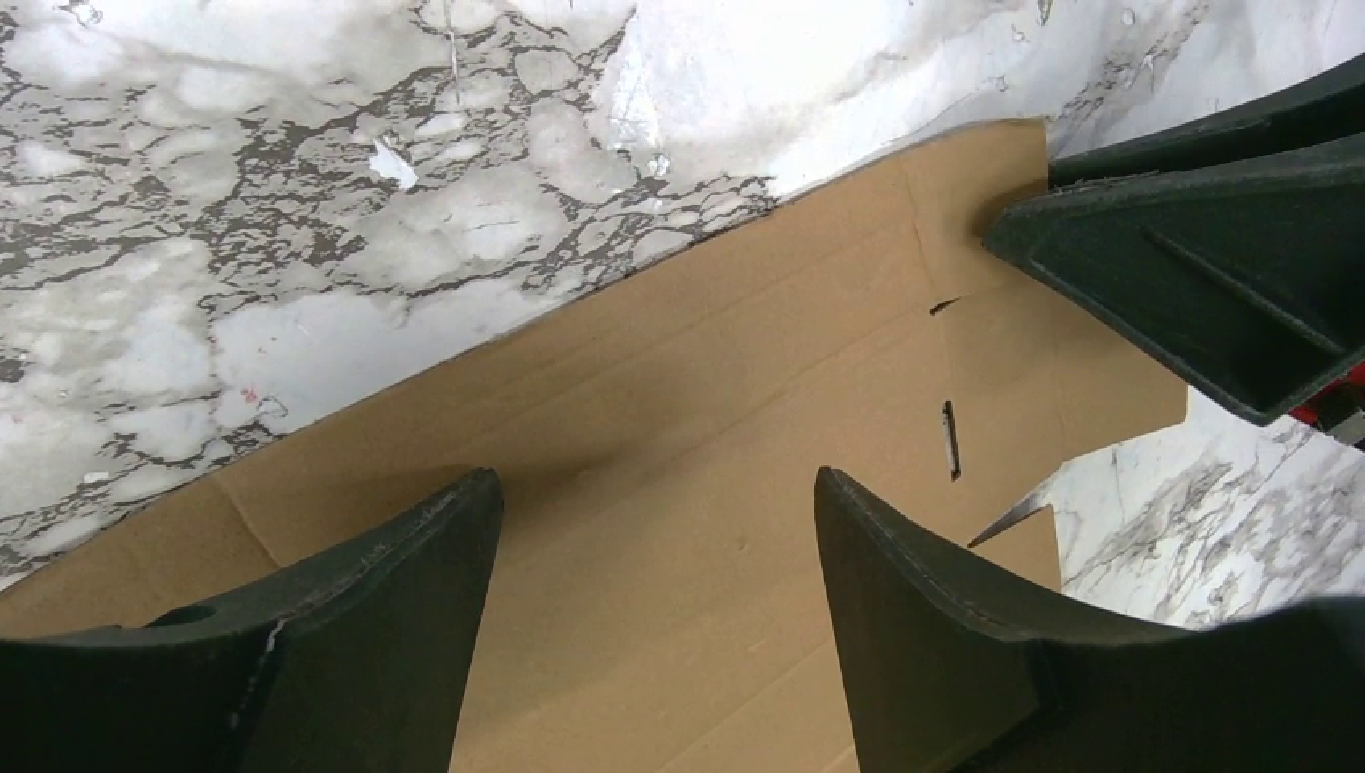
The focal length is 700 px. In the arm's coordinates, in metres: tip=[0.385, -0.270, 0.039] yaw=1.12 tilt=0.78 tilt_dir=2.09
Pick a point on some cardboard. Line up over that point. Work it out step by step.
Cardboard: pixel (770, 361)
Going straight down, the gripper lands at: (614, 453)
Offset right in the image ≈ 0.045 m
Offset up in the image ≈ 0.018 m
Image right, in the arm's axes = (cos(yaw), sin(yaw)) = (cos(1.12), sin(1.12)) = (0.436, 0.900)
Image up, in the arm's axes = (-sin(yaw), cos(yaw)) = (-0.900, 0.436)
Move = offset right * image right + offset up * image up = 0.045 * (0.436, 0.900) + 0.018 * (-0.900, 0.436) = (0.003, 0.048) m
New position = tip + move = (0.385, -0.270) + (0.003, 0.048) = (0.388, -0.222) m
Length of the move = sqrt(0.003^2 + 0.048^2) = 0.048 m
Lined up to begin with (within 0.02 m)? 0.048 >= 0.02, so no
